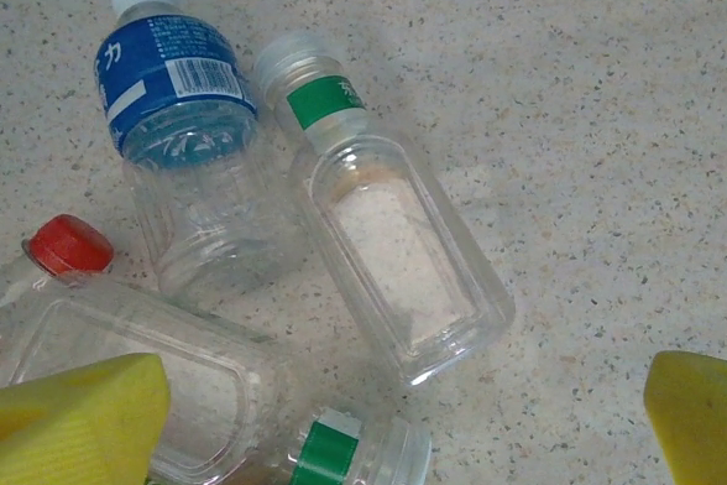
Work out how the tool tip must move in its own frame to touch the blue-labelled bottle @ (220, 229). 7.1 centimeters to the left, 2.2 centimeters down and 9.5 centimeters forward
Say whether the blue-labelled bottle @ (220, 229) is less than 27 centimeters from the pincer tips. Yes
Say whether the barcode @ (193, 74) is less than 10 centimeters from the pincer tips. No
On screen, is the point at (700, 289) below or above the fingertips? Above
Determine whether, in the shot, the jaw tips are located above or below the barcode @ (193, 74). Below
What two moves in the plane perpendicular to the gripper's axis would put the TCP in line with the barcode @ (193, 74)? 8.9 centimeters to the left and 2.8 centimeters up
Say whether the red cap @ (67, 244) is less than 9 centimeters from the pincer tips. No
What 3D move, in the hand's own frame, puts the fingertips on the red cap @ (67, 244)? 14.1 centimeters to the left, 3.5 centimeters down and 10.4 centimeters forward
